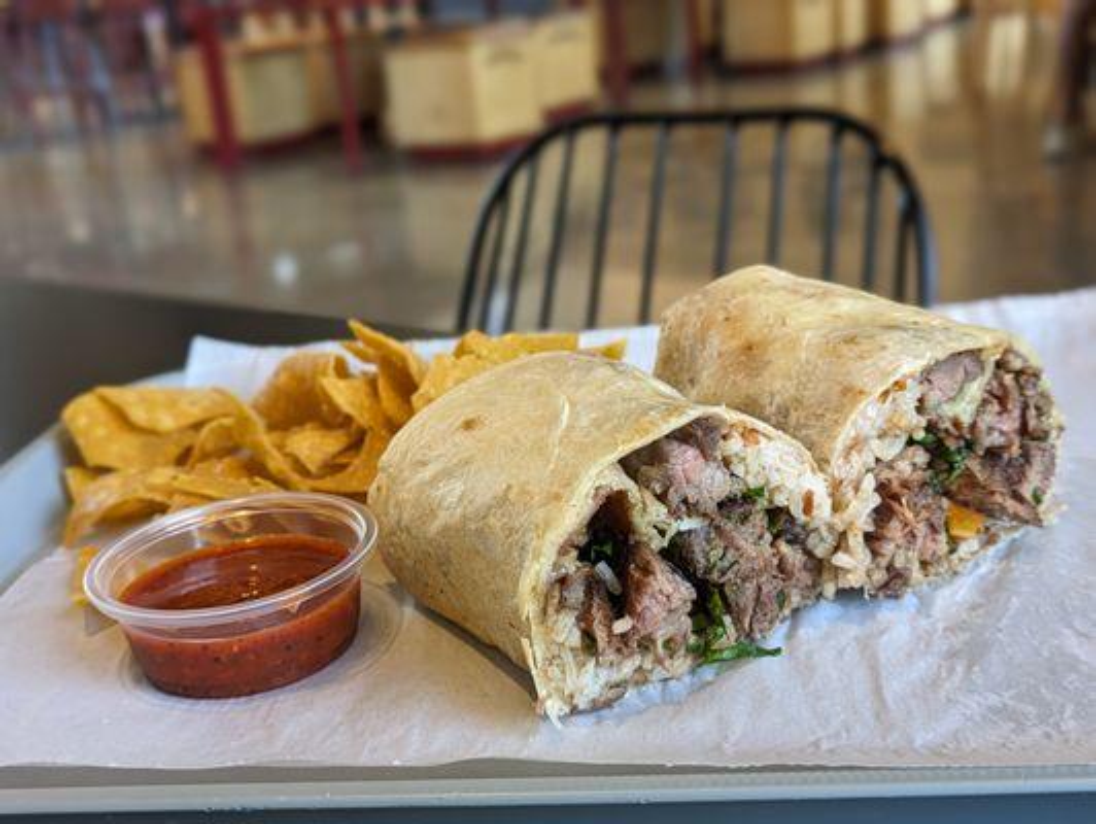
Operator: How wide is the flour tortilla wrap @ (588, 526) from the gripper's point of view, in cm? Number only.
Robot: 7.9
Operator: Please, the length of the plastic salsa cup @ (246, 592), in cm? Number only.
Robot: 6.6
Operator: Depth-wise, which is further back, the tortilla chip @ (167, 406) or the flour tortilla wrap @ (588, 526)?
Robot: tortilla chip
